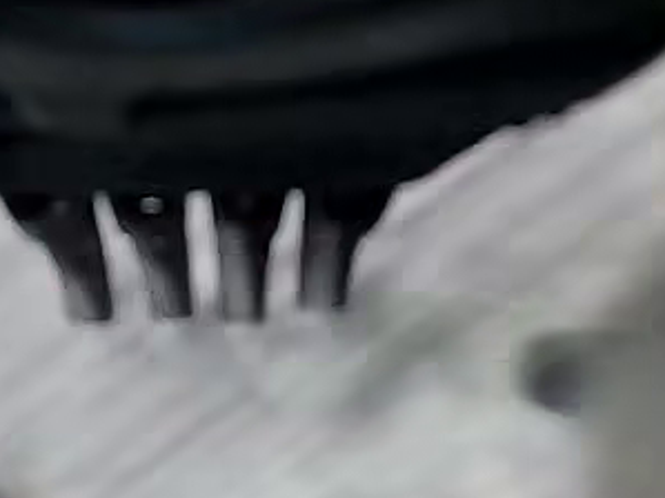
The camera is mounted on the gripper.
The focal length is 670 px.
**Question:** How far into the scene is pixel (x=114, y=116), counting from the camera, in mm? Leave out the unit.
**Answer:** 63

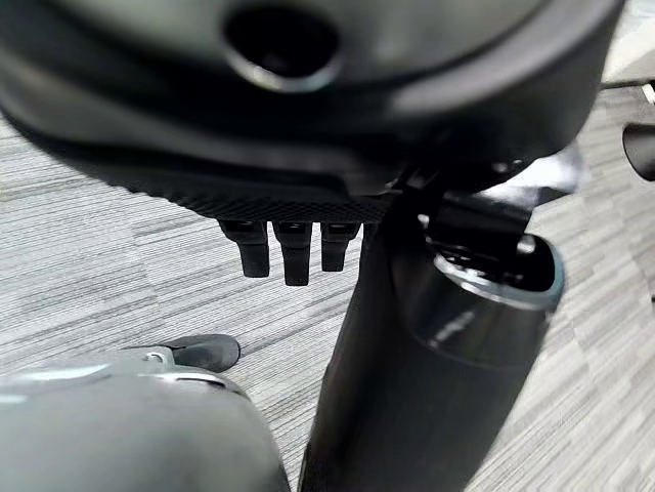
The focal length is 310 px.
**Question:** How far into the scene is pixel (x=209, y=470), counting from the camera, in mm? Leave out the unit.
**Answer:** 133

